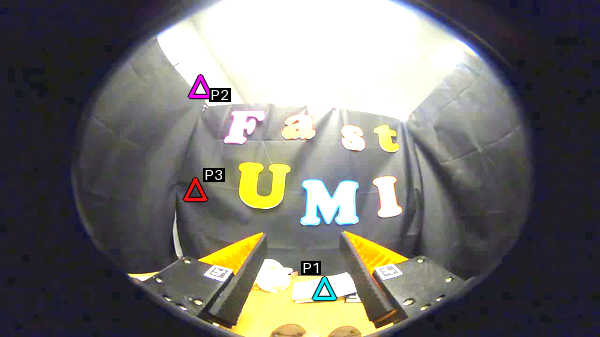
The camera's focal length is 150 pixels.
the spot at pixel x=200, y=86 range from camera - 1193 mm
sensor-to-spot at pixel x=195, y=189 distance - 856 mm
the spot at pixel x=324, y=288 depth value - 436 mm
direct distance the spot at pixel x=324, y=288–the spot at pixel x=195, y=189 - 1004 mm
